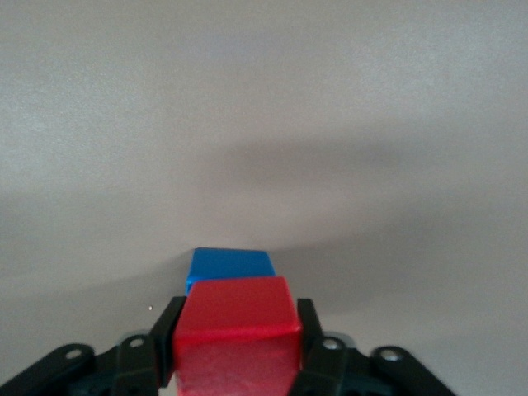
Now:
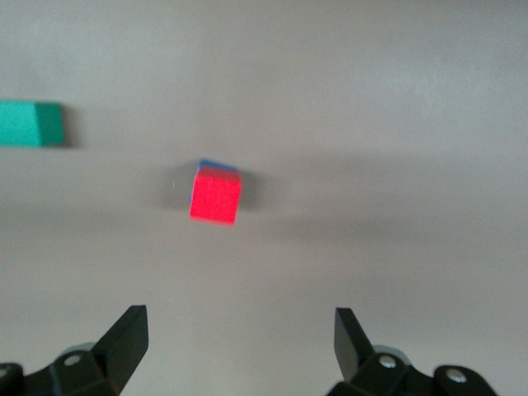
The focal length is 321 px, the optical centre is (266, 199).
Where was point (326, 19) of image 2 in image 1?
out of view
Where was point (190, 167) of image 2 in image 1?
[173, 268]
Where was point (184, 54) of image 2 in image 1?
[113, 55]
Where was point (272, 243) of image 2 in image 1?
hidden
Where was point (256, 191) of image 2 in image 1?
[307, 284]
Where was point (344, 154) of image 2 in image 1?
[455, 179]
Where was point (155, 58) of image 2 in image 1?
[55, 74]
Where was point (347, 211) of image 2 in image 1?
[476, 278]
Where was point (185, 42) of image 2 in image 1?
[108, 30]
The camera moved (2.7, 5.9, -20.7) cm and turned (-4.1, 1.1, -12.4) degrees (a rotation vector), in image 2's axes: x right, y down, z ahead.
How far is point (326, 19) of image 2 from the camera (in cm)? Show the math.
Match in image 1: out of view, so can't triangulate
Depth by eye ≈ 38.7 cm
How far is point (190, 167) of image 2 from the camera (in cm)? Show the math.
Match in image 1: (173, 268)
Lens distortion: small
Without the rotation = (173, 268) rotated by (4.1, -1.1, 12.4) degrees = (157, 223)
Disparity in y = 223 - 167 = 56 px
Pixels from centre = 223 - 199 = 24 px
Depth = (focal length × move down - pixels from centre × move ahead) / disparity = (321 × 5.9 - 24 × (-20.7)) / 56 = (1893.9 - (-496.8)) / 56 = 2390.7 / 56 = 42.7 cm
